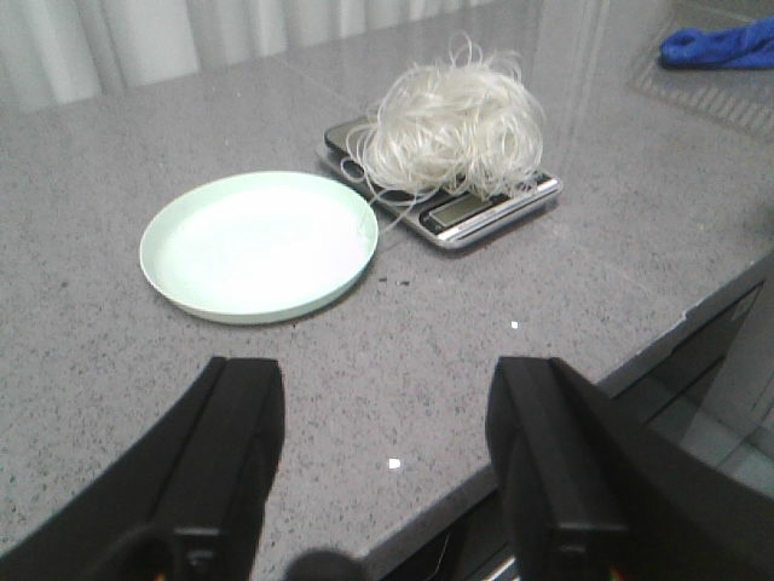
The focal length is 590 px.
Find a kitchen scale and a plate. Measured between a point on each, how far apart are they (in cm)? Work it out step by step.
Kitchen scale: at (452, 223), depth ≈ 47.7 cm
Plate: at (264, 247), depth ≈ 47.7 cm
Offset across the image ≈ 15.3 cm
Depth offset = 47.7 − 47.7 = 0.0 cm
Total distance = √(offset across the image² + depth offset²) = √(15.3² + 0.0²) = 15.3 cm
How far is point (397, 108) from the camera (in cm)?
51.0
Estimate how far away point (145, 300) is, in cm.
43.6
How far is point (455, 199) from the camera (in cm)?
50.5
